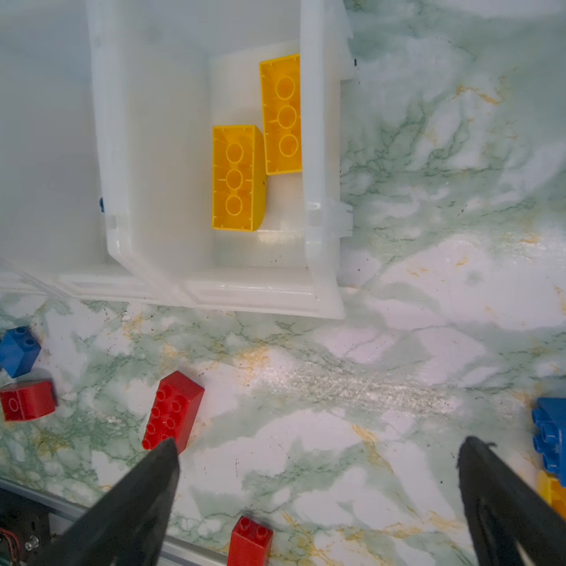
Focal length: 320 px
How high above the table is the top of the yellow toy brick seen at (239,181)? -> 26mm
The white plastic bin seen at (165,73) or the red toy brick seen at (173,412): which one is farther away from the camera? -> the red toy brick
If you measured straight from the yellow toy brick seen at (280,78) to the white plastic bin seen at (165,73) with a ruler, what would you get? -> 69mm
